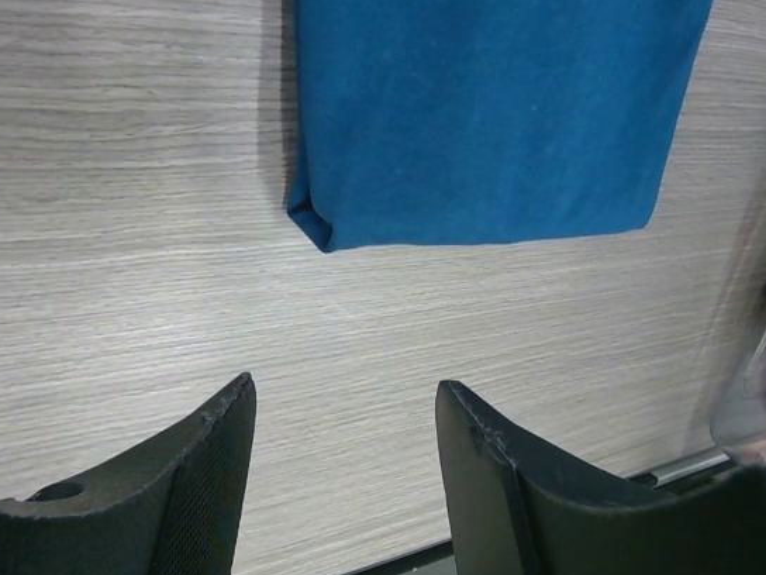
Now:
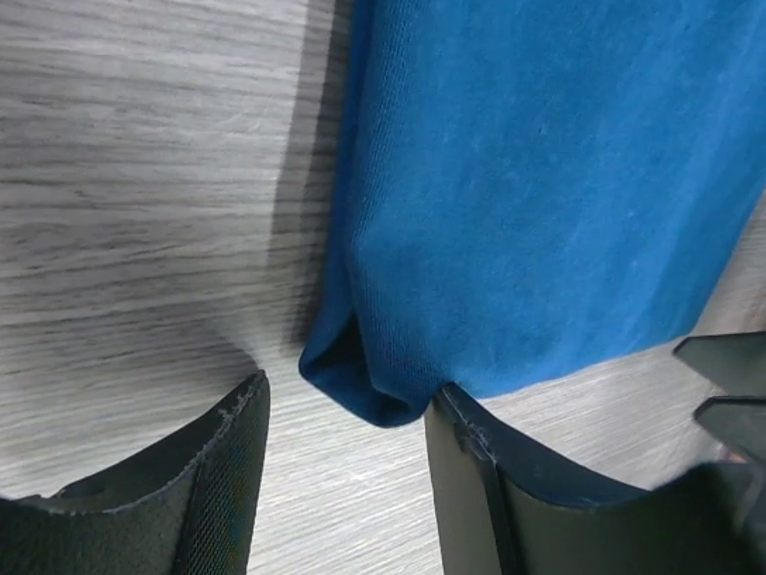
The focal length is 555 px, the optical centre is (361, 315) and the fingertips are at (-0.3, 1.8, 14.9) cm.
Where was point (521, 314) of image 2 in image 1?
[445, 178]
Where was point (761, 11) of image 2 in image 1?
out of view
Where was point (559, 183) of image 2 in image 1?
[452, 79]
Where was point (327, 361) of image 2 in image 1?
[303, 207]
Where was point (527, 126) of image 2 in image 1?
[420, 41]
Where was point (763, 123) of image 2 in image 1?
[662, 35]
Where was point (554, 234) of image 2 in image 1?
[456, 116]
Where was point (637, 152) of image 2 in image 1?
[522, 58]
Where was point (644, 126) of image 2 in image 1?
[522, 38]
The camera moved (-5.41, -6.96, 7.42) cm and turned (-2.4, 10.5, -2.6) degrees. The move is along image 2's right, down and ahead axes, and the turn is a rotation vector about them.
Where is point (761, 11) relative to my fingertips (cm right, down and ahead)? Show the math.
Same point in image 1: out of view, so can't triangulate
Depth ~ 18.9 cm
Right of the camera ~ 13.8 cm
Down from the camera ~ -10.5 cm
From the fingertips = (right, down, depth) - fingertips = (13.8, -10.5, 18.9) - (-0.3, 1.8, 14.9) = (14.1, -12.3, 4.0) cm
Between the fingers? no
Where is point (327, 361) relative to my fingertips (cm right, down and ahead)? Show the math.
Same point in image 1: (303, 207)
Lens distortion: small
Without the rotation = (303, 207) rotated by (2.4, -10.5, 2.6) degrees = (202, 173)
Disparity in y = 173 - 361 = -188 px
Pixels from centre = 173 - 315 = -142 px
Depth = (focal length * move down - pixels from centre * move ahead) / disparity = (555 * (-6.96) - (-142) * 7.42) / (-188) = (-3862.8 - (-1053.64)) / (-188) = -2809.16 / (-188) = 14.9 cm
Right of the camera = (x - centre x) * depth / focal length = (327 - 361) * 14.9 / 555 = -0.9 cm
Down from the camera = (y - centre y) * depth / focal length = (361 - 315) * 14.9 / 555 = 1.2 cm
From the fingertips = (right, down, depth) - fingertips = (-0.9, 1.2, 14.9) - (-0.3, 1.8, 14.9) = (-0.6, -0.6, 0.0) cm
Between the fingers? yes
